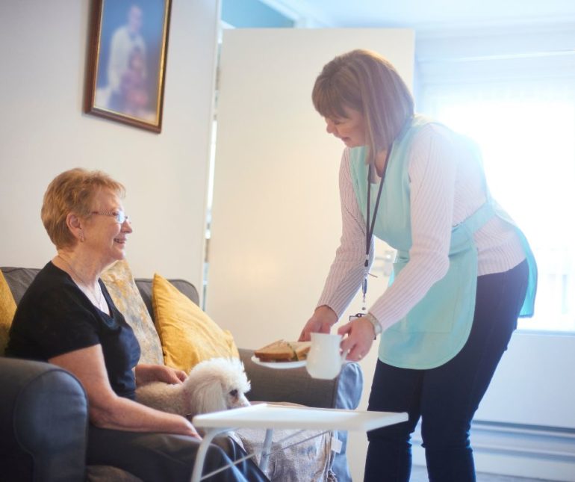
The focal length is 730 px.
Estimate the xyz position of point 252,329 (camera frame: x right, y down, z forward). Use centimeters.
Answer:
(-18, 45, 367)

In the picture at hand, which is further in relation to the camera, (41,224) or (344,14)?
(344,14)

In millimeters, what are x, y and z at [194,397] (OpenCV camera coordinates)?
(-239, 404, 1876)

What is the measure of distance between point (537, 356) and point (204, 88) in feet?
7.47

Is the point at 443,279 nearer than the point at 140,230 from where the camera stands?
Yes

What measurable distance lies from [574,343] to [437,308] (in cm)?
274

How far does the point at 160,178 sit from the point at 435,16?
207cm

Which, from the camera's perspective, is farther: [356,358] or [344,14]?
[344,14]

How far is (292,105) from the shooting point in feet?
12.0

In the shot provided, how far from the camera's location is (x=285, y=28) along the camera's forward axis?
399cm

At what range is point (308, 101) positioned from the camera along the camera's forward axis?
364 cm

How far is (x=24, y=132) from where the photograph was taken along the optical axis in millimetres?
2402

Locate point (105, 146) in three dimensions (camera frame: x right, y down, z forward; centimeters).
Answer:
(-69, -36, 277)

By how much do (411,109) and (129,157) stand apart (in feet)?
5.31

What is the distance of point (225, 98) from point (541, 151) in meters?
1.85

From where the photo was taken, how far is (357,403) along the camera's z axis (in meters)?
2.61

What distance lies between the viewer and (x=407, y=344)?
1.53 metres

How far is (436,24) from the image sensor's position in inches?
170

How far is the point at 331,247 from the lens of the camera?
3.60m

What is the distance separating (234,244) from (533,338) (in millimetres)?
1726

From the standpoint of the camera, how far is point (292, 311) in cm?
364

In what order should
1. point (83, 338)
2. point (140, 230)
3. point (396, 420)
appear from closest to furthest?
point (396, 420) < point (83, 338) < point (140, 230)

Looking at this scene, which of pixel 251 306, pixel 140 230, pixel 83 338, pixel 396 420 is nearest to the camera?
pixel 396 420
